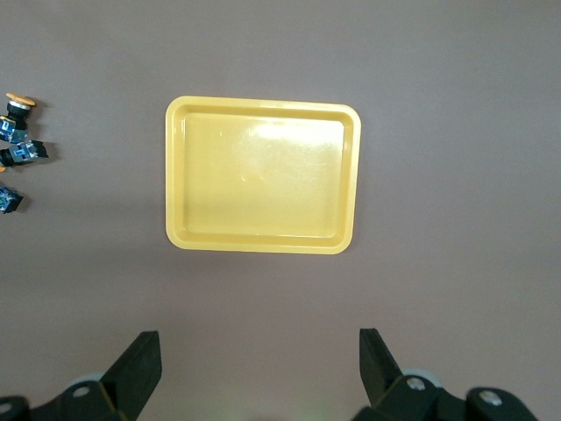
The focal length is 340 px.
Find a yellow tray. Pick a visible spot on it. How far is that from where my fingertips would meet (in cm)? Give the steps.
Where the fingertips would meet: pixel (260, 335), depth ≈ 16.4 cm
Yellow tray: pixel (261, 171), depth ≈ 61.7 cm
Forward = object depth - fingertip depth = 61.7 - 16.4 = 45.3 cm
Right of the fingertips ≈ -2.7 cm
Down from the fingertips ≈ -13.3 cm
Straight-line distance = √(forward² + right² + down²) = √(45.3² + (-2.7)² + (-13.3)²) = 47.3 cm
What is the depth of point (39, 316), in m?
0.647
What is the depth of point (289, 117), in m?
0.602
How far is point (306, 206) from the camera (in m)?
0.631
